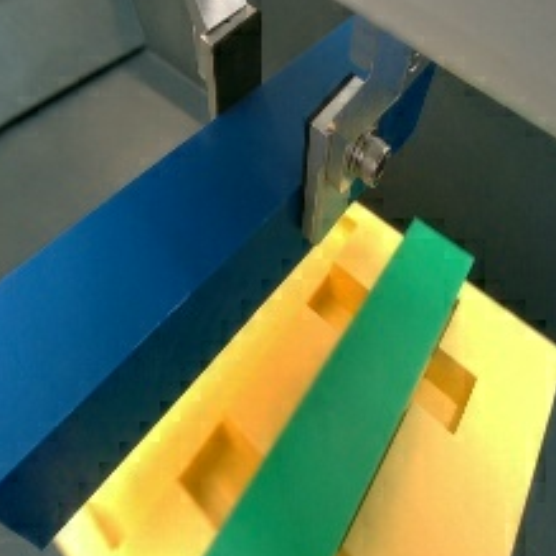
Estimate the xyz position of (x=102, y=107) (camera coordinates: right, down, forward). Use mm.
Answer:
(-186, -135, 403)

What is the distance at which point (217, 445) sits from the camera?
0.209 meters

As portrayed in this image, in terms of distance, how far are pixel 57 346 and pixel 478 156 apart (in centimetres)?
29.1

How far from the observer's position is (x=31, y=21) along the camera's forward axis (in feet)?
1.268

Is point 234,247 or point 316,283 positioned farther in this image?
point 316,283

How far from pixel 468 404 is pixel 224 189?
0.554 ft

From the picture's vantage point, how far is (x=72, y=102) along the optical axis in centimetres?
40.3

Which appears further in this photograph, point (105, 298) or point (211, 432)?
point (211, 432)

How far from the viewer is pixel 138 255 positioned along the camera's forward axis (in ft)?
0.339

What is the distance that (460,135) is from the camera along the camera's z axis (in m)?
0.292

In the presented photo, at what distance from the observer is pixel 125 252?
0.103m

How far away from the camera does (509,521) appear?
0.189 meters

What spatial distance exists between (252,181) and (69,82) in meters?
0.385

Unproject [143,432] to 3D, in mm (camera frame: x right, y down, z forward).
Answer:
(-39, 33, 112)

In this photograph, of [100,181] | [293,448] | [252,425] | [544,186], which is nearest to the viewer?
[293,448]

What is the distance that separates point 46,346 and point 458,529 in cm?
18.1

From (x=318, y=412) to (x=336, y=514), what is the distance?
0.105ft

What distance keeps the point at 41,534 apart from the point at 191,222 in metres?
0.071

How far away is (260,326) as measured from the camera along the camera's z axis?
0.767ft

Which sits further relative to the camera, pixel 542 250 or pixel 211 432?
pixel 542 250

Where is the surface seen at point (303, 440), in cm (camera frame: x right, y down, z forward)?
(1.1, 5.2, 17.2)

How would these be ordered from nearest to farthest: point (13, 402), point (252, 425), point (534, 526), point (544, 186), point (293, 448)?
1. point (13, 402)
2. point (293, 448)
3. point (252, 425)
4. point (534, 526)
5. point (544, 186)

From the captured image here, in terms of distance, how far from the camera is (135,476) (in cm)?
18.8
